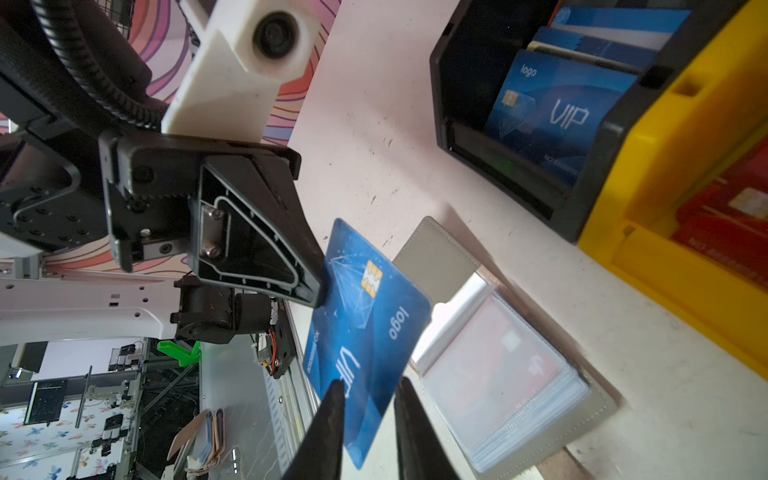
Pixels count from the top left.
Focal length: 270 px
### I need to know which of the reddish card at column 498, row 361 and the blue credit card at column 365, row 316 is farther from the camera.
The reddish card

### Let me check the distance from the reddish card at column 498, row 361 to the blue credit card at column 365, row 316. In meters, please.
Roughly 0.127 meters

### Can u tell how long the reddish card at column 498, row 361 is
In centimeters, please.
Roughly 9.2 centimeters

